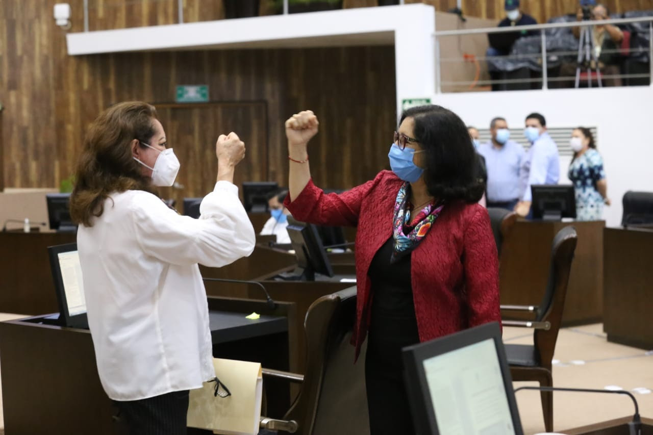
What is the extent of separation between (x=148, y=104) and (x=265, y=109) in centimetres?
1026

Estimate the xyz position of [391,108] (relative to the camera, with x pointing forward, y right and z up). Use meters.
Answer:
(12.10, 0.89, 1.51)

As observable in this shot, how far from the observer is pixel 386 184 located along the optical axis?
7.45ft

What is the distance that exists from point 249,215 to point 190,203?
22.6 inches

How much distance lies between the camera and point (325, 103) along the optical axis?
40.6 feet

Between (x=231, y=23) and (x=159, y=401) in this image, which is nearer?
(x=159, y=401)

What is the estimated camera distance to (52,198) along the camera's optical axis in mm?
7578

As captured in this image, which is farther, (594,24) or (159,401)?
(594,24)

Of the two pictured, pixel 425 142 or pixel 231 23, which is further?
pixel 231 23

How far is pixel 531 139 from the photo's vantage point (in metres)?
7.98

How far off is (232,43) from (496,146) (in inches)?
151

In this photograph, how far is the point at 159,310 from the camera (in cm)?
208

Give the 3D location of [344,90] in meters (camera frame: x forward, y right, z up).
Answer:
(12.27, 0.25, 1.78)

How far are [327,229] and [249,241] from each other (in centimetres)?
338

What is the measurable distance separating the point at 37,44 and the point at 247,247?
11.1 m

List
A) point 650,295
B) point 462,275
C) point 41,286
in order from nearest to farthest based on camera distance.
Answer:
point 462,275, point 650,295, point 41,286

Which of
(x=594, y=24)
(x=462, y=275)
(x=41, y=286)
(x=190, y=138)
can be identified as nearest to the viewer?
(x=462, y=275)

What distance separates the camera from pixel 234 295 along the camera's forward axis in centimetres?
662

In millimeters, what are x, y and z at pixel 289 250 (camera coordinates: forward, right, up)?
(5891, -248, -223)

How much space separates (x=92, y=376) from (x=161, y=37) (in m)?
8.35

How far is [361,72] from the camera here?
12.2 meters

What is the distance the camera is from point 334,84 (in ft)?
40.3

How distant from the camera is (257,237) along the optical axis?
689 centimetres
